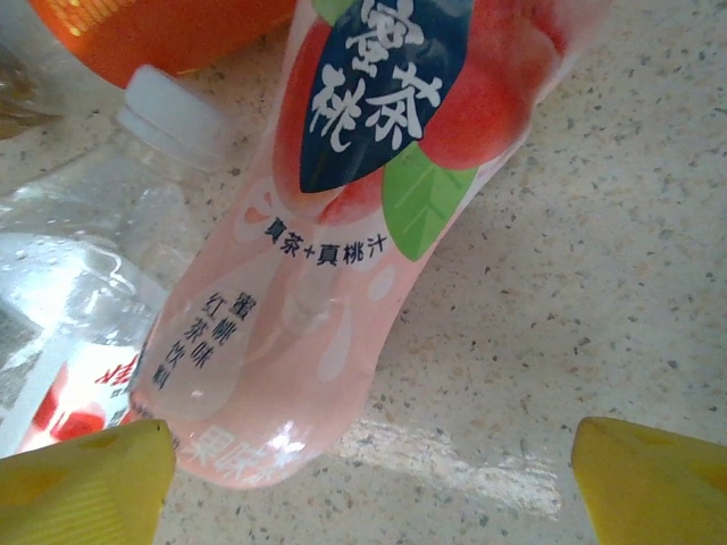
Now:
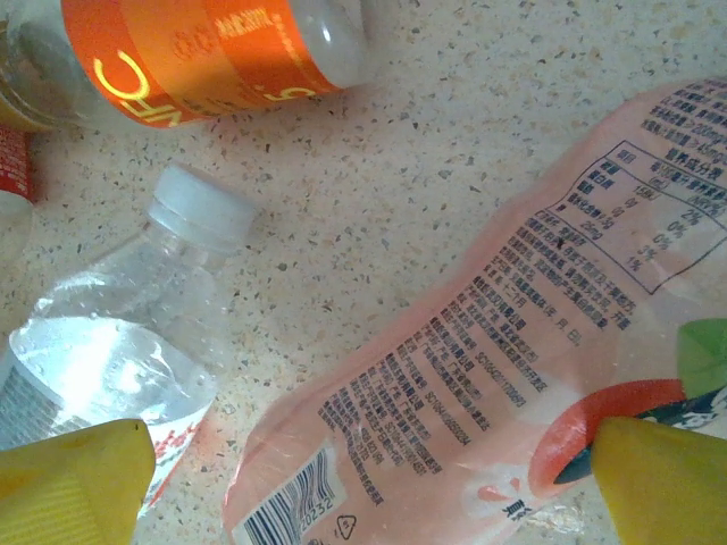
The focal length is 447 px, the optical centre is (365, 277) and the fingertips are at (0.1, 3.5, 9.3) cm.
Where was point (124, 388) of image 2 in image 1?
[87, 305]
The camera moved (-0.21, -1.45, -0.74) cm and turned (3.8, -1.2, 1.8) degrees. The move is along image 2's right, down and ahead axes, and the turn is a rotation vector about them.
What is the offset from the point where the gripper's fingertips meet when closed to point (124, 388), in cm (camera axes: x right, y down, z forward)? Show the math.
Match in image 1: (87, 305)
Lens distortion: small
Without the rotation = (87, 305) rotated by (-3.8, 1.2, -1.8) degrees = (99, 343)
Disparity in y = 343 - 388 = -45 px
Pixels from centre = 343 - 277 = 66 px
Depth = (focal length * move down - pixels from centre * move ahead) / disparity = (447 * (-1.45) - 66 * (-0.74)) / (-45) = (-648.15 - (-48.84)) / (-45) = -599.31 / (-45) = 13.3 cm
Right of the camera ~ -7.3 cm
Down from the camera ~ 3.4 cm
From the fingertips = (right, down, depth) - fingertips = (-7.3, 3.4, 13.3) - (0.1, 3.5, 9.3) = (-7.4, -0.1, 4.0) cm
Between the fingers? no
